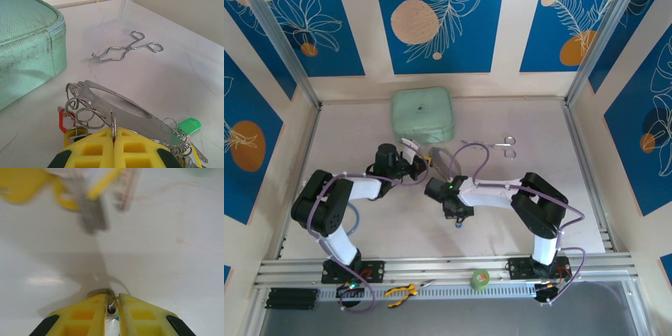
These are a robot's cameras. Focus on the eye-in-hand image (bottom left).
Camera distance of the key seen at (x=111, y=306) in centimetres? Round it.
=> 9
